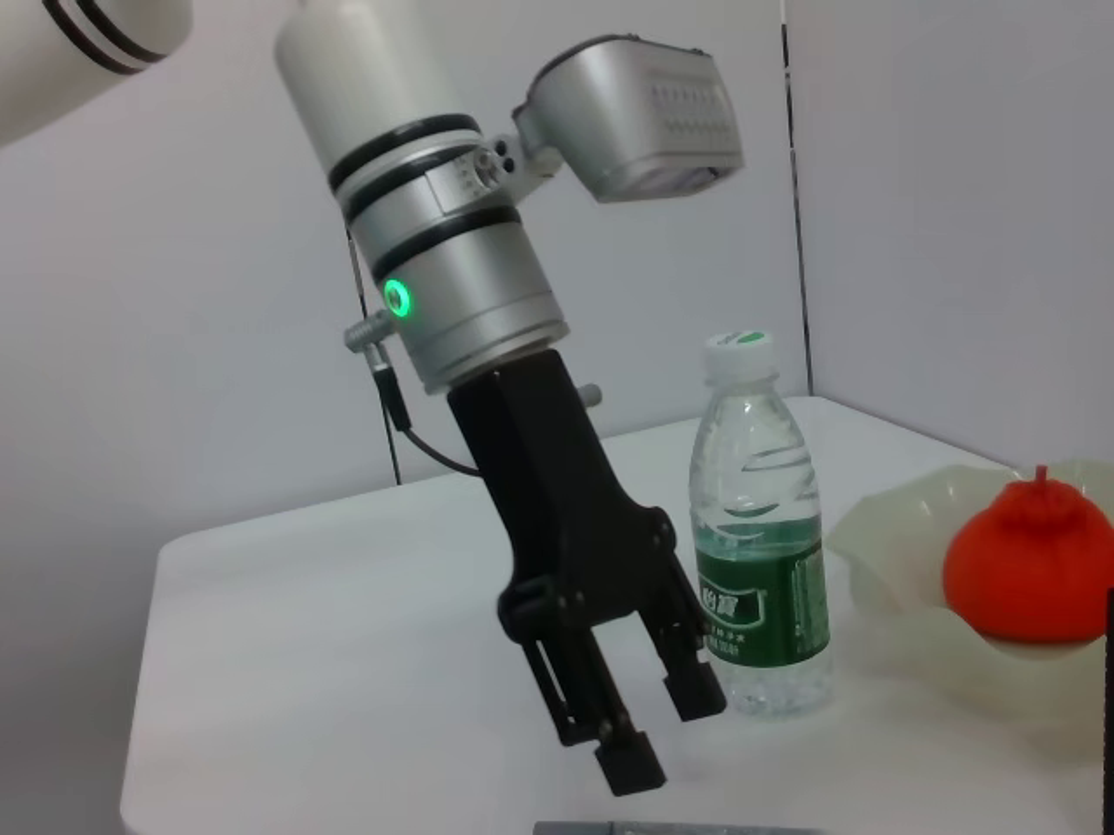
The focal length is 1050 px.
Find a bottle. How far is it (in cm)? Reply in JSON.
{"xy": [752, 479], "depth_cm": 46.7}
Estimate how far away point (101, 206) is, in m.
0.81
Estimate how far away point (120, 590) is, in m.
0.88
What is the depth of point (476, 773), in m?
0.49
